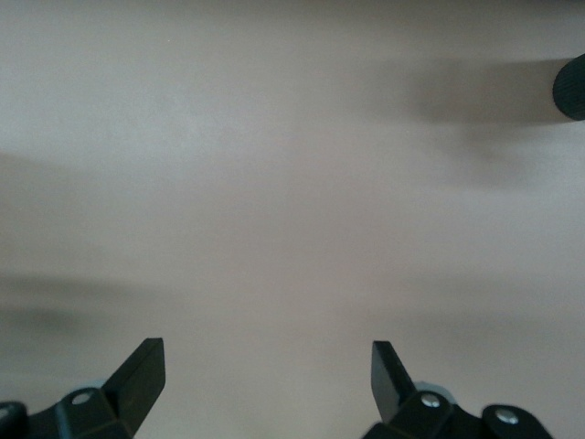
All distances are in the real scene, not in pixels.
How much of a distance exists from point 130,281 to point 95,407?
0.569 m

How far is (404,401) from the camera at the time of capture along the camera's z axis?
0.375 ft

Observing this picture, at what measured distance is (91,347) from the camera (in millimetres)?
641

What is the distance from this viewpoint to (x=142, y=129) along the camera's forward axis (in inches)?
23.37

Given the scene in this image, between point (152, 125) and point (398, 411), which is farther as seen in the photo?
point (152, 125)

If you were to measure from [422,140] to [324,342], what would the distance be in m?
0.375

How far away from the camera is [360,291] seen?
0.597 meters

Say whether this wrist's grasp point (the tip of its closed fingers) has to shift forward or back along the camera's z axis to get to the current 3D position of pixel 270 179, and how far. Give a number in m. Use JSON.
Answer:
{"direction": "forward", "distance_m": 0.424}

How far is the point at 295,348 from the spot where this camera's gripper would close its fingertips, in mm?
480

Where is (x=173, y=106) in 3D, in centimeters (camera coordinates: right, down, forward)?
(-20.2, -19.0, 58.6)

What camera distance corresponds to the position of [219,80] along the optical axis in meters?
0.577

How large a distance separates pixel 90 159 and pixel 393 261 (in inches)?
21.40

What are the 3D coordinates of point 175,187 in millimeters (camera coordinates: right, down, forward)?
(-202, -58, 600)

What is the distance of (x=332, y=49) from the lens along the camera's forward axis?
56.0 centimetres

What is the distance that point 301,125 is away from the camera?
0.576 metres

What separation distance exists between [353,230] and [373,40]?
302 millimetres

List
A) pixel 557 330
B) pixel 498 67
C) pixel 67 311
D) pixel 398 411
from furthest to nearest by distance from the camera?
pixel 67 311, pixel 557 330, pixel 498 67, pixel 398 411

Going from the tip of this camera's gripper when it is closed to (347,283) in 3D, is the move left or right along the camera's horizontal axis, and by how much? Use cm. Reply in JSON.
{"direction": "right", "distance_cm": 10.0}

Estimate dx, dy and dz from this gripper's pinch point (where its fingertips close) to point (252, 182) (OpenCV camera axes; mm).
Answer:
(-59, -124, 427)

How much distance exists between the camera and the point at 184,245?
0.610 m

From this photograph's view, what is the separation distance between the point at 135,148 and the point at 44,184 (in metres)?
0.180

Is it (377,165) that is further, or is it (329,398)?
(329,398)

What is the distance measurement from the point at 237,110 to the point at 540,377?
676mm

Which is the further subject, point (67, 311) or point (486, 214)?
point (67, 311)

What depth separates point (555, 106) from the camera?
0.546m

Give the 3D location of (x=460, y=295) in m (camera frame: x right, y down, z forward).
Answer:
(0.275, 0.125, 0.586)

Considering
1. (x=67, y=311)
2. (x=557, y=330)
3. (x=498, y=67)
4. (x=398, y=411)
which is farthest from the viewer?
(x=67, y=311)
